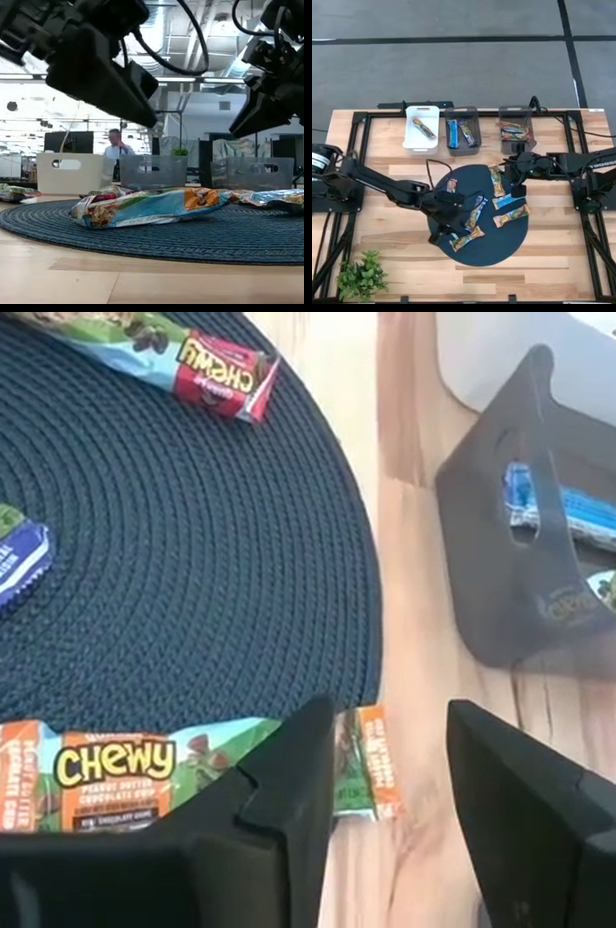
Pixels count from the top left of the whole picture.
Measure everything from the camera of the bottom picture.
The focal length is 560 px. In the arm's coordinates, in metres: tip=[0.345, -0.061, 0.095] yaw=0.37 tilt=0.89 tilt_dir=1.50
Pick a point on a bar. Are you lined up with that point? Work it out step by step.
Bar: at (161, 774)
Going straight down, the gripper lands at: (229, 787)
Gap right in the picture ≈ -0.027 m
Gap up in the picture ≈ 0.000 m
Picture right, in the arm's axes = (cos(yaw), sin(yaw)) = (cos(0.37), sin(0.37)) = (0.932, 0.362)
Picture up, in the arm's axes = (-sin(yaw), cos(yaw)) = (-0.362, 0.932)
Move = gap right × picture right + gap up × picture up = -0.027 × (0.932, 0.362) + 0.000 × (-0.362, 0.932) = (-0.025, -0.010) m
New position = tip + move = (0.345, -0.061) + (-0.025, -0.010) = (0.320, -0.071) m
Distance to move = √((-0.025)² + (-0.010)²) = 0.027 m
Lined up (within 0.02 m)? 0.027 ≥ 0.02, so no
